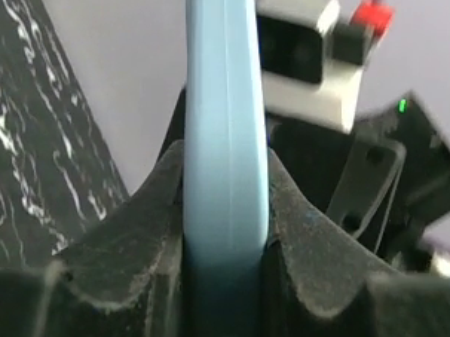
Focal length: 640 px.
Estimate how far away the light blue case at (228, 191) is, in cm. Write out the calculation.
Actual size ≈ 1.3 cm
Edge pixels: (183, 193), (266, 191)
Apparent size = √((266 − 183)² + (193 − 191)²) = 83 px
Depth = focal length × actual size ÷ apparent size = 640 × 1.3 ÷ 83 = 10.0 cm
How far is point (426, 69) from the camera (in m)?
0.805
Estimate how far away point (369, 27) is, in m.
0.312
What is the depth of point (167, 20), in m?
0.911
